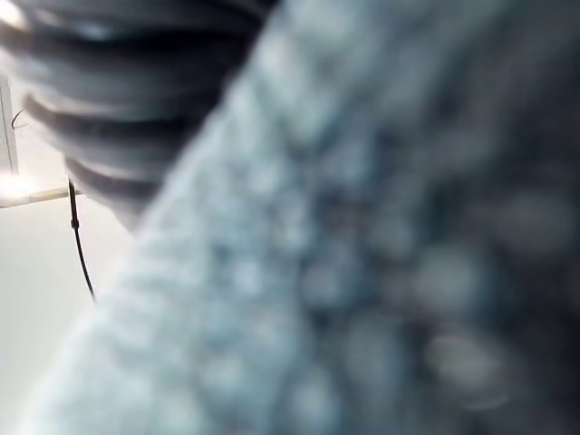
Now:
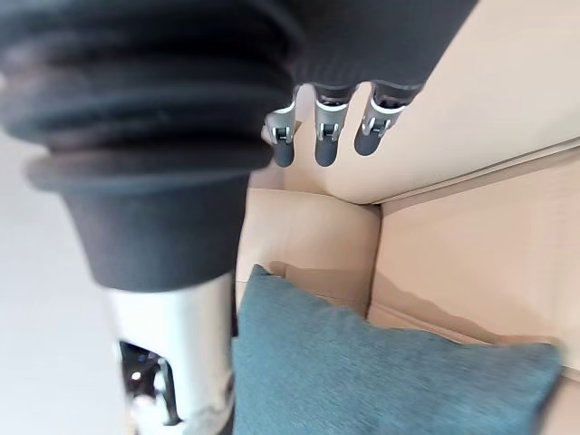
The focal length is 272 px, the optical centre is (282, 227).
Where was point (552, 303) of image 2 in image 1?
out of view
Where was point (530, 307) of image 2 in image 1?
out of view
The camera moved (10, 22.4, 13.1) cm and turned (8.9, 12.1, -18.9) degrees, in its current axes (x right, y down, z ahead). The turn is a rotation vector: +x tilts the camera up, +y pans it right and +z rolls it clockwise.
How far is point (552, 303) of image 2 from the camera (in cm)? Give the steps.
In image 1: out of view, so can't triangulate
Depth by eye ≈ 23.3 cm
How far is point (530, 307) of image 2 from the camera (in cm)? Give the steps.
In image 1: out of view, so can't triangulate
Depth by eye ≈ 25.1 cm
